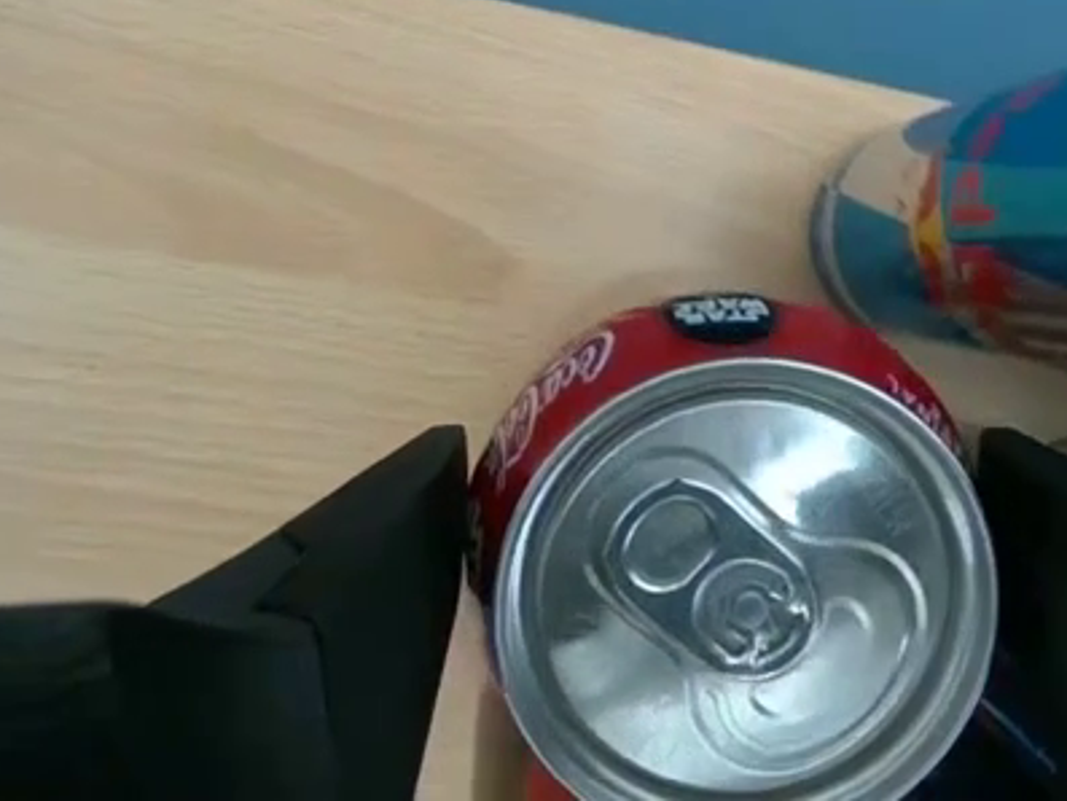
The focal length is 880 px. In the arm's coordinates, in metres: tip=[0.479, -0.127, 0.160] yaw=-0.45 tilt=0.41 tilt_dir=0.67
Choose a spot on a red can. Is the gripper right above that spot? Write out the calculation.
Red can: at (732, 581)
Where the gripper would land: (733, 470)
Error right in the image ≈ -0.005 m
Error up in the image ≈ -0.007 m
Image right, in the arm's axes = (cos(yaw), sin(yaw)) = (cos(-0.45), sin(-0.45)) = (0.900, -0.435)
Image up, in the arm's axes = (-sin(yaw), cos(yaw)) = (0.435, 0.900)
Move = error right × image right + error up × image up = -0.005 × (0.900, -0.435) + (-0.007) × (0.435, 0.900) = (-0.008, -0.004) m
Goal = tip + move = (0.479, -0.127) + (-0.008, -0.004) = (0.471, -0.131) m
Distance to move = √((-0.008)² + (-0.004)²) = 0.009 m
Lined up (within 0.02 m)? 0.009 < 0.02, so yes
